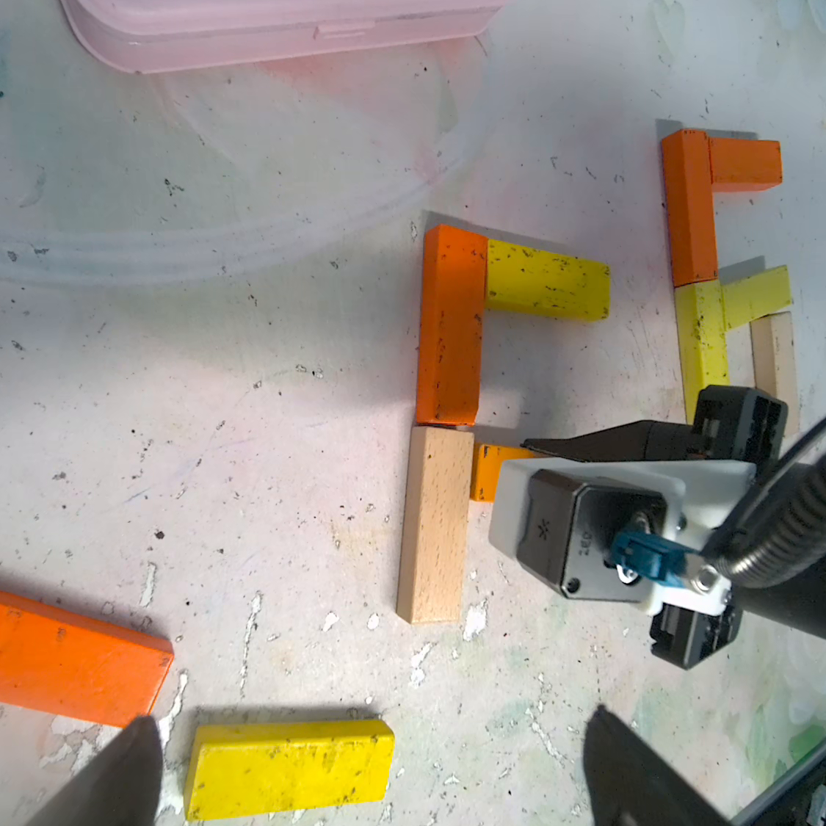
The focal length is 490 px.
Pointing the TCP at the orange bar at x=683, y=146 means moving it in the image up.
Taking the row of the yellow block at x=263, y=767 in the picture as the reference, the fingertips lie above it.
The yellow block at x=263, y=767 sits 6 inches from the gripper's fingertips.
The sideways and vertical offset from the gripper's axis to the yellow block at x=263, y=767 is 2 inches left and 5 inches down.
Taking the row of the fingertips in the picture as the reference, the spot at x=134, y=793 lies below it.
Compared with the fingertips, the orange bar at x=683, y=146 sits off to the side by 8 inches right.
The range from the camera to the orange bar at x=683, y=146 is 12 inches.
